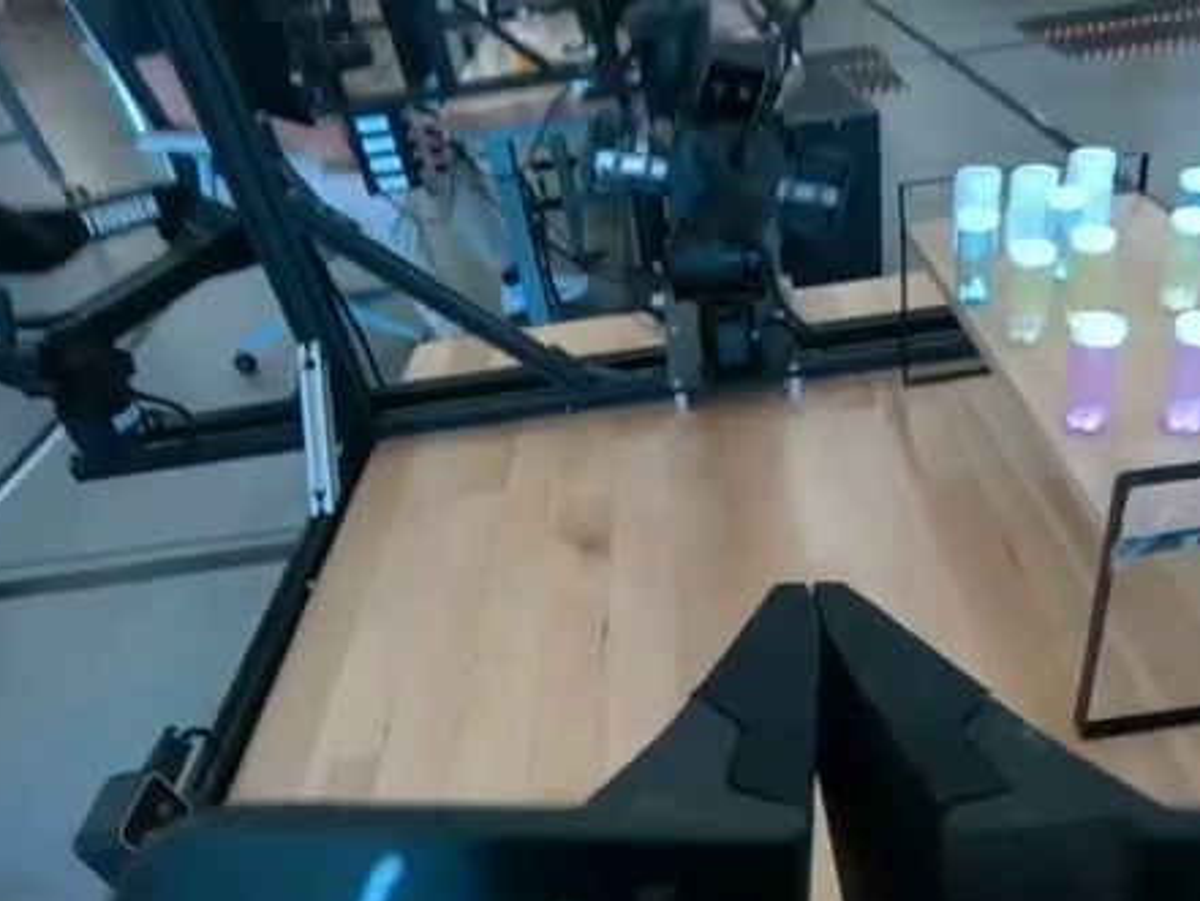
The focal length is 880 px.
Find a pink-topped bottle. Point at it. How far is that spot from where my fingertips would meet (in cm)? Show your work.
Where the fingertips would meet: pixel (799, 634), depth ≈ 10.9 cm
Pink-topped bottle: pixel (1095, 328), depth ≈ 44.6 cm
Ahead = object depth - fingertip depth = 44.6 - 10.9 = 33.7 cm
Right of the fingertips ≈ 18.5 cm
Down from the fingertips ≈ -9.9 cm
Total distance = √(ahead² + right² + down²) = √(33.7² + 18.5² + (-9.9)²) = 39.7 cm
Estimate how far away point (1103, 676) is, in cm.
52.6
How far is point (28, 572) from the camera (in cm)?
222.8
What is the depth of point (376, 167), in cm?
199.4
